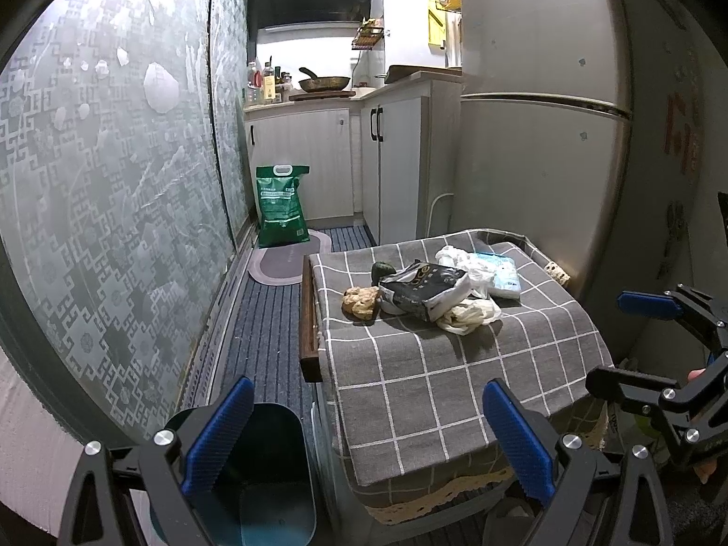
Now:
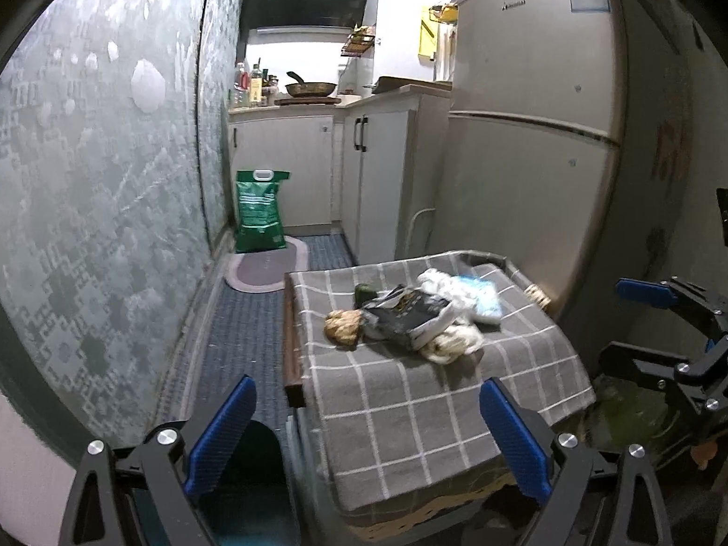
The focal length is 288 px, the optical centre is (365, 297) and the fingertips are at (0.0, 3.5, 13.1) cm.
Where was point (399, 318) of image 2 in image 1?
[415, 290]
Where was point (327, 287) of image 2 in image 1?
[345, 266]
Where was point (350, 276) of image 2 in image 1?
[369, 256]
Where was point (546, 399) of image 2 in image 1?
[567, 375]
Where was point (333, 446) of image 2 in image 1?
[347, 418]
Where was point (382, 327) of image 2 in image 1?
[398, 300]
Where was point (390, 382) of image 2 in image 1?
[405, 353]
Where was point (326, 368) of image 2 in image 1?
[341, 340]
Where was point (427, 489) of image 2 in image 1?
[445, 464]
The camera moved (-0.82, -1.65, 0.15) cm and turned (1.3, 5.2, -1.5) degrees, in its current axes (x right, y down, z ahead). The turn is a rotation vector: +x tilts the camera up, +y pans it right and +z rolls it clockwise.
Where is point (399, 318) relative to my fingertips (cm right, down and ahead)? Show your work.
Same point in image 1: (415, 290)
Lens distortion: small
Corrected for the turn = (415, 290) rotated by (-1.3, -5.2, 1.5) degrees = (388, 298)
Shift in y = 298 - 318 = -20 px
Pixels from centre = 298 - 297 = 1 px
Depth = (focal length × move down - pixels from centre × move ahead) / shift = (288 × (-1.65) - 1 × 0.15) / (-20) = (-475.2 - 0.15) / (-20) = -475.35 / (-20) = 23.8 cm
Right of the camera = (x - centre x) × depth / focal length = (399 - 365) × 23.8 / 288 = 2.8 cm
Down from the camera = (y - centre y) × depth / focal length = (318 - 297) × 23.8 / 288 = 1.7 cm
Offset = (right, down, depth) - fingertips = (2.8, 1.7, 23.8) - (0.0, 3.5, 13.1) = (2.8, -1.8, 10.7) cm
Between the fingers? no
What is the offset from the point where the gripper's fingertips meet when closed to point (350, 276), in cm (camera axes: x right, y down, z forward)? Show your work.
Same point in image 1: (369, 256)
Lens distortion: small
Corrected for the turn = (369, 256) rotated by (-1.3, -5.2, 1.5) degrees = (344, 262)
Shift in y = 262 - 276 = -14 px
Pixels from centre = 262 - 297 = -35 px
Depth = (focal length × move down - pixels from centre × move ahead) / shift = (288 × (-1.65) - (-35) × 0.15) / (-14) = (-475.2 - (-5.25)) / (-14) = -469.95 / (-14) = 33.6 cm
Right of the camera = (x - centre x) × depth / focal length = (350 - 365) × 33.6 / 288 = -1.8 cm
Down from the camera = (y - centre y) × depth / focal length = (276 - 297) × 33.6 / 288 = -2.5 cm
Offset = (right, down, depth) - fingertips = (-1.8, -2.5, 33.6) - (0.0, 3.5, 13.1) = (-1.8, -6.0, 20.5) cm
Between the fingers? no
